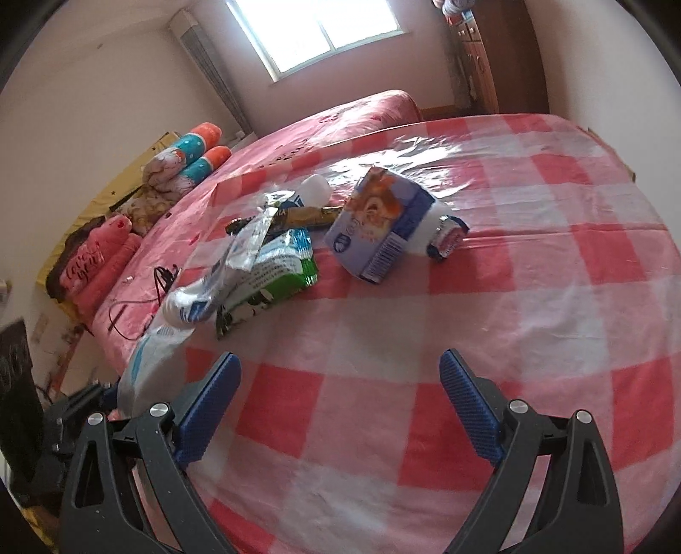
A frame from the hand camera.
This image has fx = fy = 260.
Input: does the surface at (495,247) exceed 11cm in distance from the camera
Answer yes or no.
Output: Yes
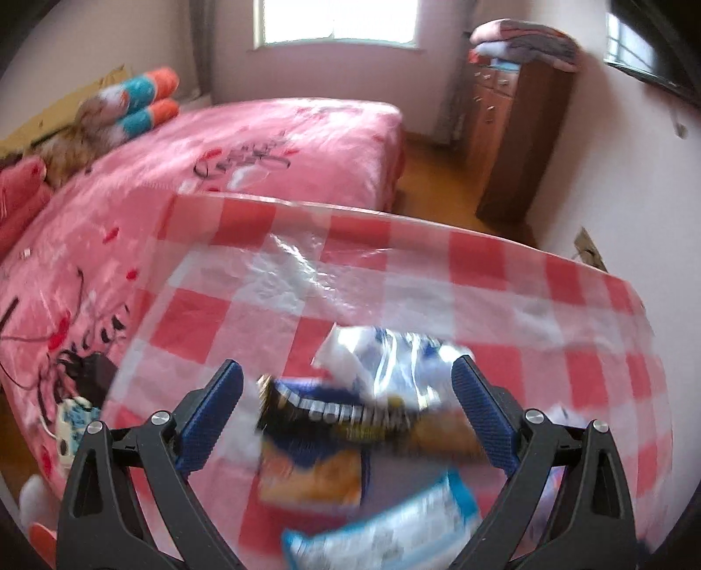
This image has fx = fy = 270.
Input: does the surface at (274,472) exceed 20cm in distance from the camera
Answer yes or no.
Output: No
